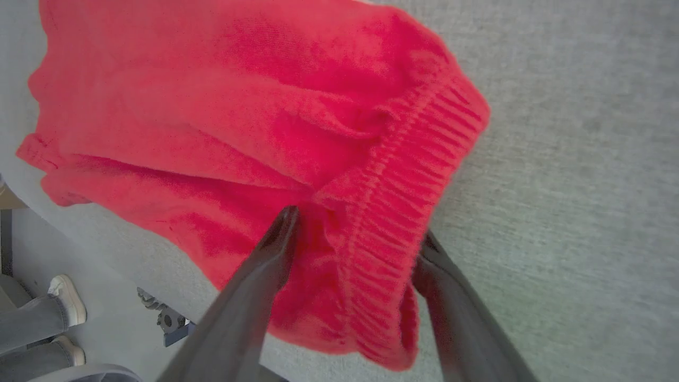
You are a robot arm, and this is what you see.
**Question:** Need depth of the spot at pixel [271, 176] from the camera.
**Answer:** I'd estimate 11.1 cm.

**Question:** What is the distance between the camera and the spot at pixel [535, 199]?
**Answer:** 8.1 cm.

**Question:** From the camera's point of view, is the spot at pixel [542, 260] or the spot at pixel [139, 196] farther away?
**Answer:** It's the spot at pixel [139, 196].

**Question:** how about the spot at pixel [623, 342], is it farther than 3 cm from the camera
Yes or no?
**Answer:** yes

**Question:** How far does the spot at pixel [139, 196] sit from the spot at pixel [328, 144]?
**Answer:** Just about 12.1 cm.

